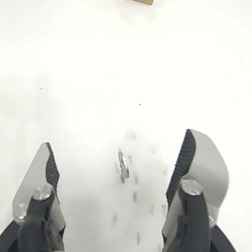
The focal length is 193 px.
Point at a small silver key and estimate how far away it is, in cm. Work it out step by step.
Position in the image: (123, 171)
Edge pixels: (122, 151), (125, 179)
Size in the image = sqrt((125 - 122)**2 + (179 - 151)**2) = 28 px
True size ~ 2.2 cm
Depth = focal length * true size / size in the image = 193 * 2.2 / 28 = 15.2 cm
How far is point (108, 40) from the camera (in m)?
0.192
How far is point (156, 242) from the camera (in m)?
0.140
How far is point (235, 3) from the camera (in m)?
0.220
